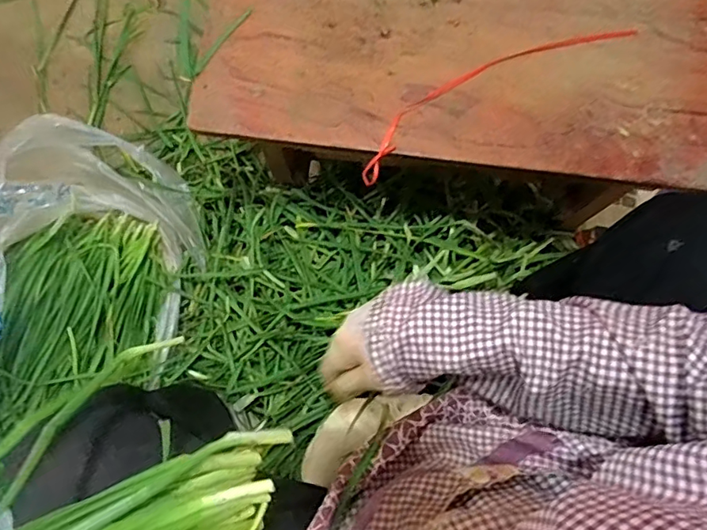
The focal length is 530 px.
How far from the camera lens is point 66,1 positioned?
1.052m

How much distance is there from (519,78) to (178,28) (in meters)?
0.749

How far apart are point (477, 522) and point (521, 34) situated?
498mm

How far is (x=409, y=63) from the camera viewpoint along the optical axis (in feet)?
1.941

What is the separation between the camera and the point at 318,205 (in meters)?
0.791

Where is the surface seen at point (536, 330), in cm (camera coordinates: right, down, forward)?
(13.0, 4.7, 38.2)

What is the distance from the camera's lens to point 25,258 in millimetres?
801

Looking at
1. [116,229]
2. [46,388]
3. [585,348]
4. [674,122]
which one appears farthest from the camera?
[116,229]

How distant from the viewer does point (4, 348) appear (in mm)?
763

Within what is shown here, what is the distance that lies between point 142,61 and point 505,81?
2.464 feet

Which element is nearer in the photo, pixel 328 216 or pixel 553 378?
pixel 553 378

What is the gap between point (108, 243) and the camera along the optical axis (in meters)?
0.779

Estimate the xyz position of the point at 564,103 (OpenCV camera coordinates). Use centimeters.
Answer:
(23.0, -17.7, 58.6)

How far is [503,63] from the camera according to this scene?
587mm

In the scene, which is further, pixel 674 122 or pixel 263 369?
pixel 263 369

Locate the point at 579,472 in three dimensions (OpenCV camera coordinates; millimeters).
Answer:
(174, 160, 413)

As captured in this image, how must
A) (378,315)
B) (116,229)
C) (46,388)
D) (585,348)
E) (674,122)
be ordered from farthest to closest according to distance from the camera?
(116,229)
(46,388)
(674,122)
(378,315)
(585,348)

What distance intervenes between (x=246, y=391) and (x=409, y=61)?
48.3 cm

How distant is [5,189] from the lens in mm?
702

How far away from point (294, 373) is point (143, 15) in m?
0.800

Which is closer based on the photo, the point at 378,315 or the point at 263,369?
the point at 378,315

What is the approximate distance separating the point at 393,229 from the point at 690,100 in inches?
14.72

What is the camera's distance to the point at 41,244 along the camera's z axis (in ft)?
2.655
